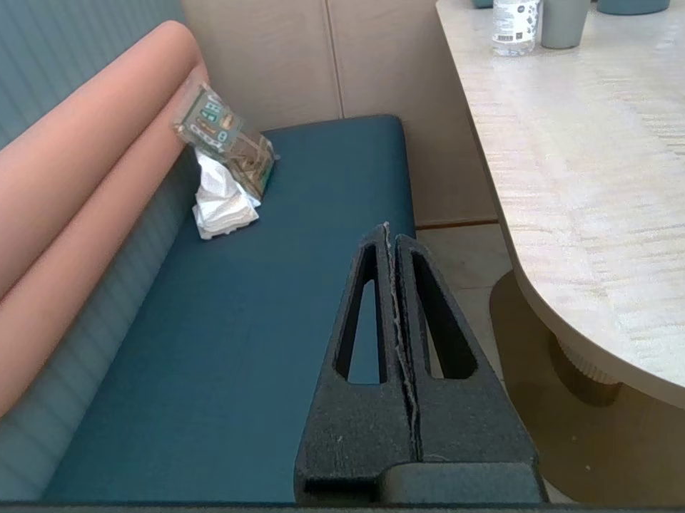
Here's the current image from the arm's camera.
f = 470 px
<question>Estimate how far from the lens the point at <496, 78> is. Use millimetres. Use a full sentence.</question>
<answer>Looking through the camera, the point at <496, 78> is about 691 millimetres away.</answer>
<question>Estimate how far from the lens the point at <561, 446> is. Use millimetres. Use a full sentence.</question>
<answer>Looking through the camera, the point at <561, 446> is about 995 millimetres away.</answer>
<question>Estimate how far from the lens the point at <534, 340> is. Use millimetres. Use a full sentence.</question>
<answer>Looking through the camera, the point at <534, 340> is about 1215 millimetres away.</answer>
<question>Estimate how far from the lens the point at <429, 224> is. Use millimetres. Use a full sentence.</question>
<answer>Looking through the camera, the point at <429, 224> is about 1744 millimetres away.</answer>
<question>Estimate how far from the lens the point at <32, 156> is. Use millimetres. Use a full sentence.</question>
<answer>Looking through the camera, the point at <32, 156> is about 635 millimetres away.</answer>
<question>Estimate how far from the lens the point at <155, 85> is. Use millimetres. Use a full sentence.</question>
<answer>Looking through the camera, the point at <155, 85> is about 943 millimetres away.</answer>
